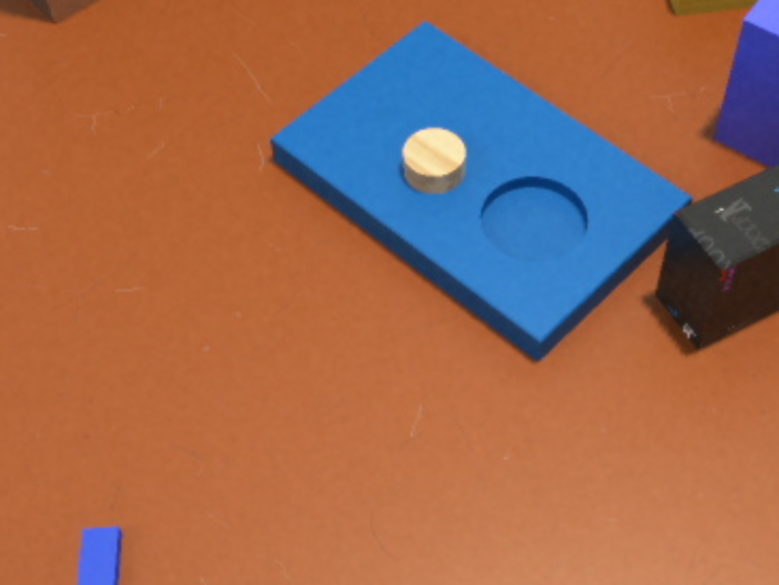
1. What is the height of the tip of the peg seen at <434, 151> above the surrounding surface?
Approximately 0.3in.
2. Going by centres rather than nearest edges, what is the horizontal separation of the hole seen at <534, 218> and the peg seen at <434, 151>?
Approximately 1.2in.
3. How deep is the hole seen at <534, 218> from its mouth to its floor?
Approximately 0.2in.
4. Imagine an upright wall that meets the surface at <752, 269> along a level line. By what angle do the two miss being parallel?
Approximately 0 degrees.
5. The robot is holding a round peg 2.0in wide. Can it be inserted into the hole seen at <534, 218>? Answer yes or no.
No.
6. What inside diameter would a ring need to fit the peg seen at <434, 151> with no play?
Approximately 0.6in.
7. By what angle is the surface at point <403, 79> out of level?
Approximately 0 degrees.
